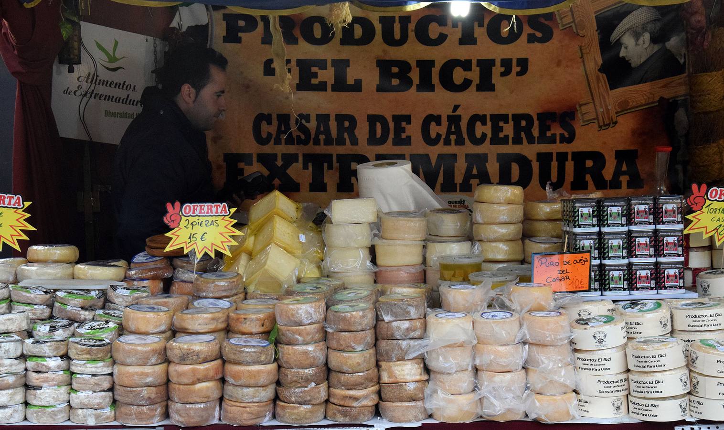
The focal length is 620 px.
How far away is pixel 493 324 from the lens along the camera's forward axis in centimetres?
252

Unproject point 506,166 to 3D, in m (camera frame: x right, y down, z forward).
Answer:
(1.11, -0.37, 4.76)

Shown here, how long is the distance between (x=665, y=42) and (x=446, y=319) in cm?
333

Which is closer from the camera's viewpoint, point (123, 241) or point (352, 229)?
point (352, 229)

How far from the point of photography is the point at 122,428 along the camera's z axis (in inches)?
97.9

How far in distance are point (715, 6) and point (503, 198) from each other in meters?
2.46

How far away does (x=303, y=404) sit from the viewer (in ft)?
8.14

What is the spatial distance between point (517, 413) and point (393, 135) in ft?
8.85

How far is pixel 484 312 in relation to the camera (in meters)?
2.65

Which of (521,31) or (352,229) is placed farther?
(521,31)

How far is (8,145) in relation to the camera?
406cm

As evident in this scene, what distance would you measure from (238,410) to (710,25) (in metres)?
4.18

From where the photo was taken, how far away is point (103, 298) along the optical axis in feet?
9.58

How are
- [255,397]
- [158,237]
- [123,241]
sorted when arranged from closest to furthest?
[255,397]
[158,237]
[123,241]

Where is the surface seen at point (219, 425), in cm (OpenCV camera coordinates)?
(-57, 84, 248)

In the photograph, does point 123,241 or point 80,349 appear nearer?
point 80,349

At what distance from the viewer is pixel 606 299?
2.85m

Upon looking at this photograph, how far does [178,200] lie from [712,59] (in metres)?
3.85

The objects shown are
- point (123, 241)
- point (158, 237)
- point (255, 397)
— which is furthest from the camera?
point (123, 241)

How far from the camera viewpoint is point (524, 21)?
474cm

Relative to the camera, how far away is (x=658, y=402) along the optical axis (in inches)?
98.6

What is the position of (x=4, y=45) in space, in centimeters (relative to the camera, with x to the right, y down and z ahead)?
(-226, -107, 391)

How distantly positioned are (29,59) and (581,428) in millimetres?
3926
